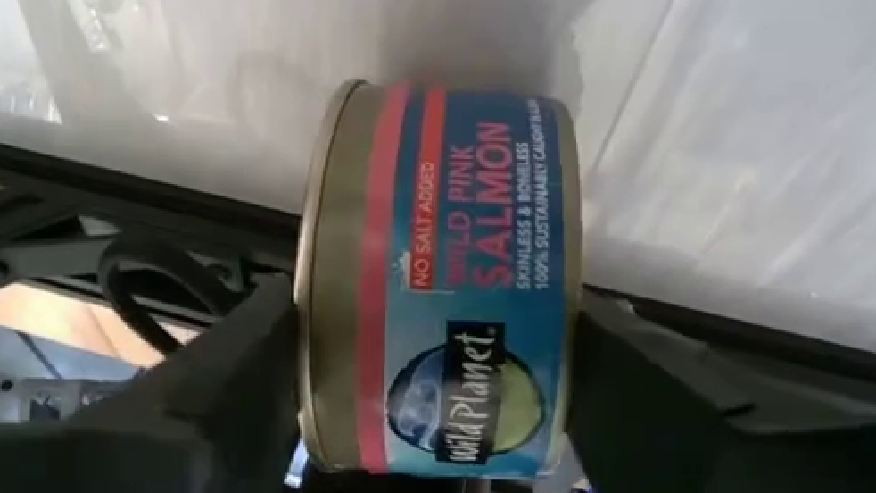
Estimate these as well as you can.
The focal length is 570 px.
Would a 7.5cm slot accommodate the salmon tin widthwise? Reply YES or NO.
YES
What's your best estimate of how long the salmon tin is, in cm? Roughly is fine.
Around 7cm
